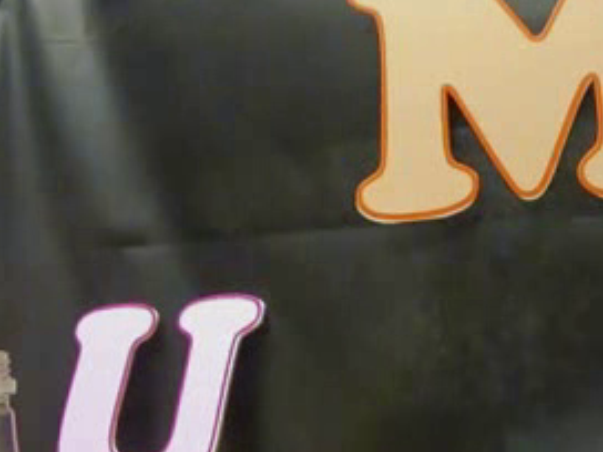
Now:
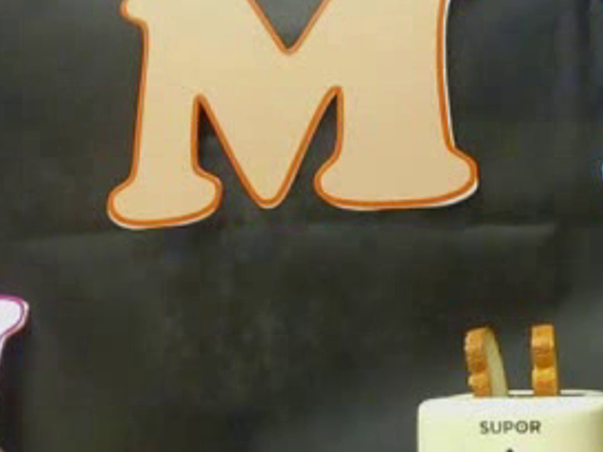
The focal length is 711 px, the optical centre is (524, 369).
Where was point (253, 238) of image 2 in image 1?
[513, 231]
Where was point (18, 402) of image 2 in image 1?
[255, 403]
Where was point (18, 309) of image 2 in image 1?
[255, 307]
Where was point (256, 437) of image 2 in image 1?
[509, 438]
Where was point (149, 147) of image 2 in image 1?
[397, 138]
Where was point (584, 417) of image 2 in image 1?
out of view
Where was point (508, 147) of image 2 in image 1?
out of view
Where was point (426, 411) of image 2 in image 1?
out of view
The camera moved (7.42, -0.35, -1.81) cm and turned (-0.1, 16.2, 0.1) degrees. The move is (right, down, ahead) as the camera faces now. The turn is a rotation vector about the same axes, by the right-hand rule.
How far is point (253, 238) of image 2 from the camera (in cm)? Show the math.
Match in image 1: (513, 231)
Lens distortion: too large to triangulate
Estimated depth ~ 67.8 cm
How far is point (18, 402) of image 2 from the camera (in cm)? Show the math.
Match in image 1: (255, 403)
Lens distortion: too large to triangulate
Estimated depth ~ 68.7 cm
